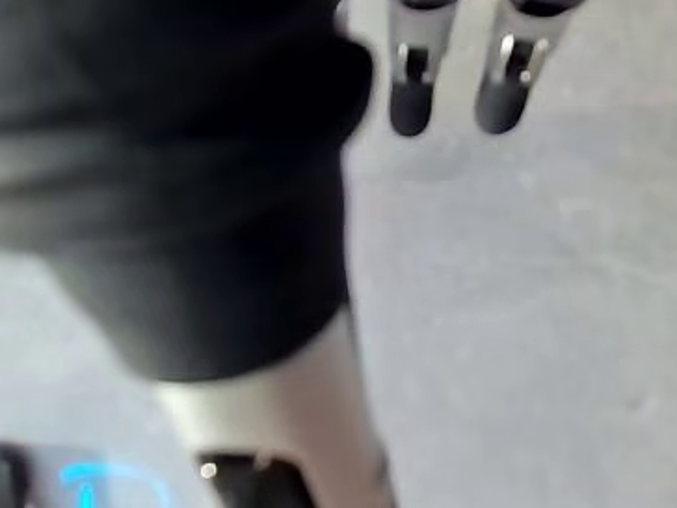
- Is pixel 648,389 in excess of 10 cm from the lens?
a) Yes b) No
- a
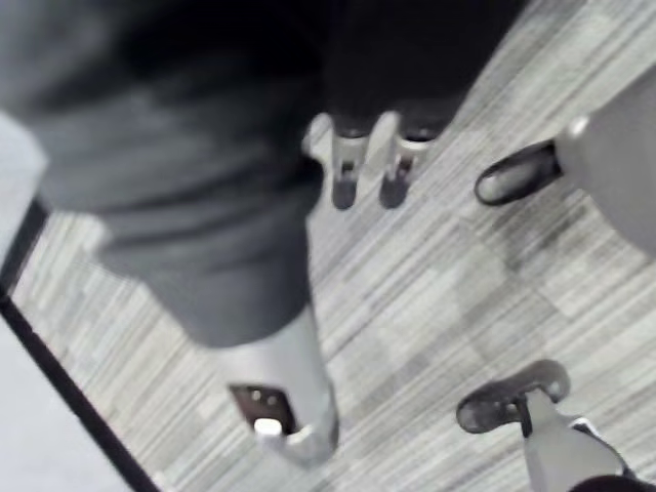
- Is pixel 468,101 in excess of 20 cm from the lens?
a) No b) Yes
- b
